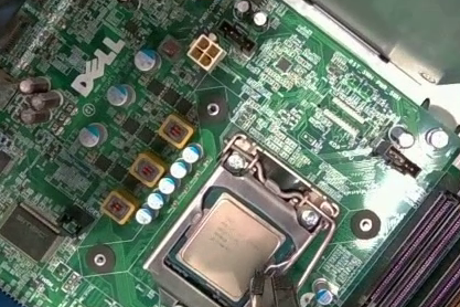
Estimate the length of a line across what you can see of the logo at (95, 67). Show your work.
Actual span ~ 2.5 cm
Opposite edges: (78, 92), (114, 42)
Apparent span = sqrt((114 - 78)**2 + (92 - 42)**2) = 62 px
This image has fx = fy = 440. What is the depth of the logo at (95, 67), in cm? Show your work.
Depth = focal length * actual span / apparent span = 440 * 2.5 / 62 = 17.7 cm
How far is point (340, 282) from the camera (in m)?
0.17
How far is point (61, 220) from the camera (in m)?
0.17
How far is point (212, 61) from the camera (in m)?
0.16
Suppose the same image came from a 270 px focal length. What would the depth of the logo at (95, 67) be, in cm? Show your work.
Depth = focal length * actual span / apparent span = 270 * 2.5 / 62 = 10.9 cm
